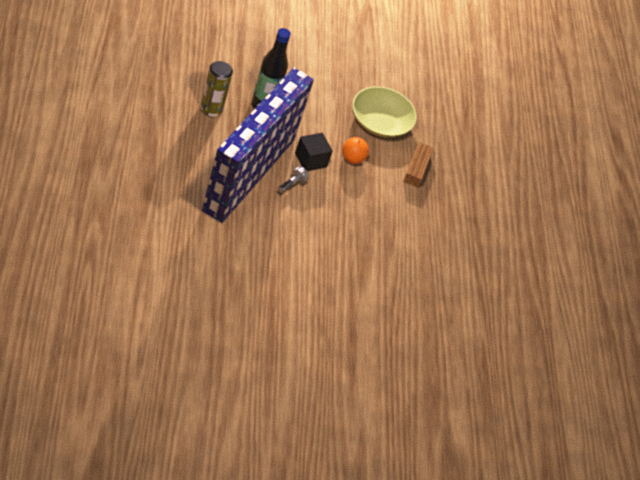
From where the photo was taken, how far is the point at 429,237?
284.6 cm

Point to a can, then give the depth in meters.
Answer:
(216, 88), 2.839 meters

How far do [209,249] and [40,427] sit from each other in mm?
547

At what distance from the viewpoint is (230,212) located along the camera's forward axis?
2.746m

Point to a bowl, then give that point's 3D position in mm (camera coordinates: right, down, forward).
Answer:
(384, 112), at (154, -305, 3048)

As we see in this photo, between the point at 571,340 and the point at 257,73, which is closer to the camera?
the point at 571,340

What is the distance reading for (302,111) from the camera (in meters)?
2.840

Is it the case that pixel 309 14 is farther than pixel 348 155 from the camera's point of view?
Yes

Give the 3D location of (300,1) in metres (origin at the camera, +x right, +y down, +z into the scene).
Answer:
(-0.049, -0.603, 3.227)

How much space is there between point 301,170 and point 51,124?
55.7 centimetres

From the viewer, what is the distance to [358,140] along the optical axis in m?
2.900

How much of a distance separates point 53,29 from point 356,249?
88.6cm

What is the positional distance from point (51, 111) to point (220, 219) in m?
0.457

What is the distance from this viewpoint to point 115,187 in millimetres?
2726

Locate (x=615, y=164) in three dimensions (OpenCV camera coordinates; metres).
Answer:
(0.725, -0.185, 3.131)

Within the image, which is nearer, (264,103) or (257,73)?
(264,103)

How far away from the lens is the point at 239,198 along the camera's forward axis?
2750 mm

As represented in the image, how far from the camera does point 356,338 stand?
2.632 metres

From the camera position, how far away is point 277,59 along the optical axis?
2.837 m
